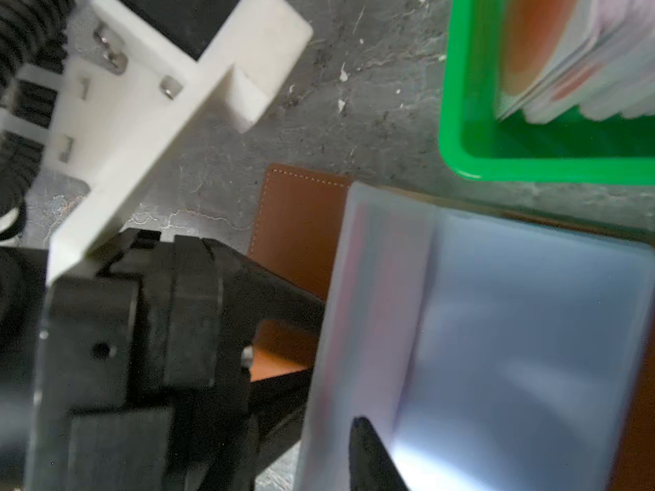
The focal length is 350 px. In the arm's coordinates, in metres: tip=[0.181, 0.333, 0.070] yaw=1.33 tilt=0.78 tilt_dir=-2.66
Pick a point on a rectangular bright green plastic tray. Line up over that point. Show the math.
Rectangular bright green plastic tray: pixel (582, 169)
Going straight down, the gripper lands at: (299, 433)
Gap right in the image ≈ 0.066 m
Gap up in the image ≈ 0.063 m
Image right, in the arm's axes = (cos(yaw), sin(yaw)) = (cos(1.33), sin(1.33)) = (0.238, 0.971)
Image up, in the arm's axes = (-sin(yaw), cos(yaw)) = (-0.971, 0.238)
Move = gap right × image right + gap up × image up = 0.066 × (0.238, 0.971) + 0.063 × (-0.971, 0.238) = (-0.045, 0.079) m
Target = tip + move = (0.181, 0.333) + (-0.045, 0.079) = (0.136, 0.412) m
Distance to move = √((-0.045)² + 0.079²) = 0.091 m
Lined up before moving (within 0.02 m)? 0.091 ≥ 0.02, so no
